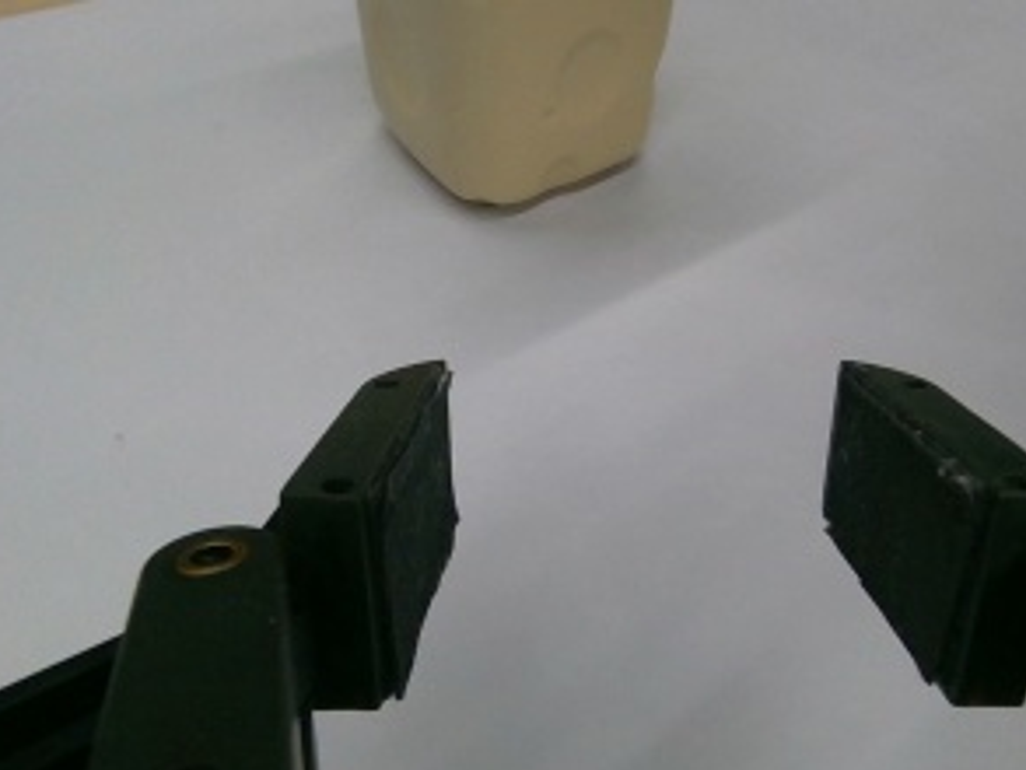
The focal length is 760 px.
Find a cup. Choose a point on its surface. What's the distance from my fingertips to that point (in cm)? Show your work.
Where the fingertips would meet: pixel (659, 434), depth ~ 11.2 cm
Cup: pixel (516, 89), depth ~ 22.1 cm
Ahead = object depth - fingertip depth = 22.1 - 11.2 = 10.9 cm
Right of the fingertips ~ -3.2 cm
Down from the fingertips ~ -9.8 cm
Straight-line distance = sqrt(ahead**2 + right**2 + down**2) = sqrt(10.9**2 + (-3.2)**2 + (-9.8)**2) = 15.0 cm
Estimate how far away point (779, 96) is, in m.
0.32
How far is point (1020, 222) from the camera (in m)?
0.29
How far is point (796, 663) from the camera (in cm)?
17.9
